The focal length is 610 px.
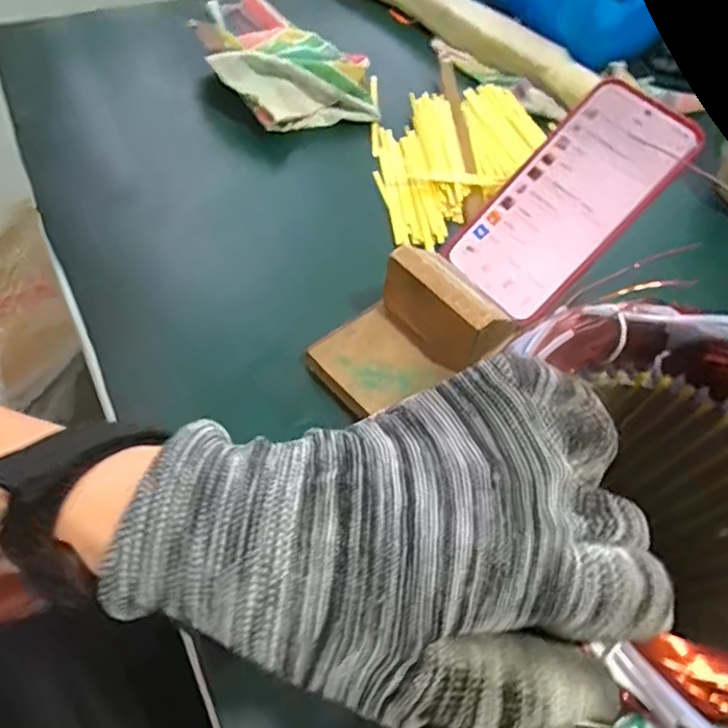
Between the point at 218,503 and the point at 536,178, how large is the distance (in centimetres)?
33.6

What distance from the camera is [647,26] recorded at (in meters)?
0.603

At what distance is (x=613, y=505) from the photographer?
0.166 m

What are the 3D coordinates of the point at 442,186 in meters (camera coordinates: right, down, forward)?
(0.062, -0.140, 0.478)

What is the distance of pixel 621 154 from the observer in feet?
1.281

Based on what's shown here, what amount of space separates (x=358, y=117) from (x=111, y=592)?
1.537ft

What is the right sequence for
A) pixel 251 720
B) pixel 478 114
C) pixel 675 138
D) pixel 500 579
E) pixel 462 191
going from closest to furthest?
pixel 500 579 → pixel 251 720 → pixel 675 138 → pixel 462 191 → pixel 478 114

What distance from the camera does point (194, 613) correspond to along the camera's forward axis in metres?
0.154

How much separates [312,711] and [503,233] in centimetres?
30.7

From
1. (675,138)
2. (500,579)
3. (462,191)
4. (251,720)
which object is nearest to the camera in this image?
(500,579)

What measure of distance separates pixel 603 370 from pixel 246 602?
0.160 metres

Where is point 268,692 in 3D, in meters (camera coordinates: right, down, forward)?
(-0.046, 0.158, 0.291)

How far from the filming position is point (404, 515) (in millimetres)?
150

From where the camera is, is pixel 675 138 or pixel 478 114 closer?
pixel 675 138

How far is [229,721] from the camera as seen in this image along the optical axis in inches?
11.32

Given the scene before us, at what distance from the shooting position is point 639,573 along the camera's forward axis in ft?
0.490

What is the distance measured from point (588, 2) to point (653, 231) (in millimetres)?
229

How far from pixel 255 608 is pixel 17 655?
34.0cm

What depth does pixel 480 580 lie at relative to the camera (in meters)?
0.141

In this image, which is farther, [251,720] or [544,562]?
[251,720]

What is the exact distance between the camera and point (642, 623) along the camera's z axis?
148 millimetres

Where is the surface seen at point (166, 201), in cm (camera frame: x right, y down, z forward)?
(-16.2, -13.3, 49.7)
